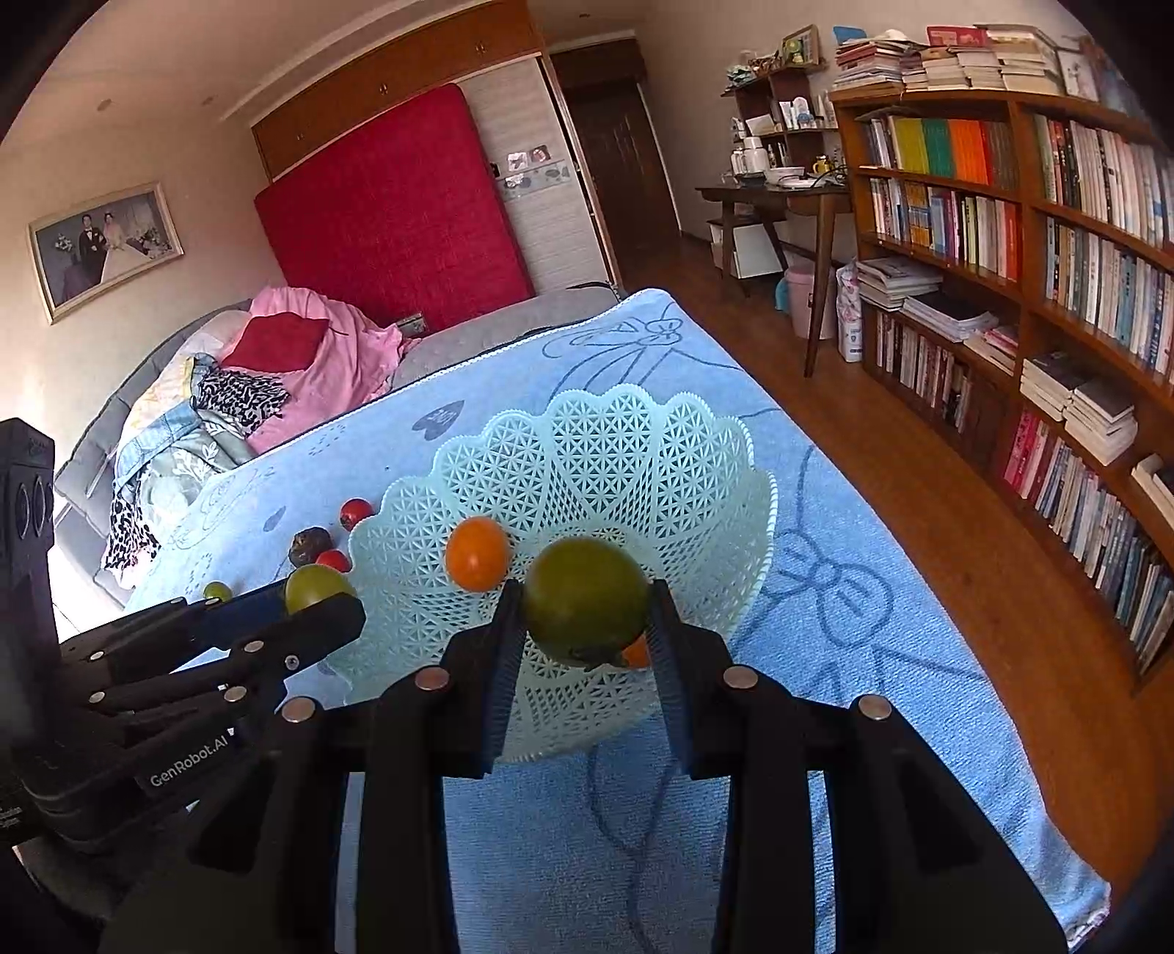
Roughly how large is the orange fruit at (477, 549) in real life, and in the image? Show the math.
Real span ≈ 4.1 cm
Edge pixels: (477, 516), (477, 591)
Apparent span = 591 - 516 = 75 px
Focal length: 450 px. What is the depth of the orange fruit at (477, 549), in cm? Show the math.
Distance from the camera = focal length × real span / apparent span = 450 × 4.1 / 75 = 24.6 cm
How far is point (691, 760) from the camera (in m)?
0.06
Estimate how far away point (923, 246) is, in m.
0.98
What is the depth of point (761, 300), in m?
2.41
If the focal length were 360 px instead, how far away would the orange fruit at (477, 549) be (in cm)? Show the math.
Distance from the camera = focal length × real span / apparent span = 360 × 4.1 / 75 = 19.7 cm
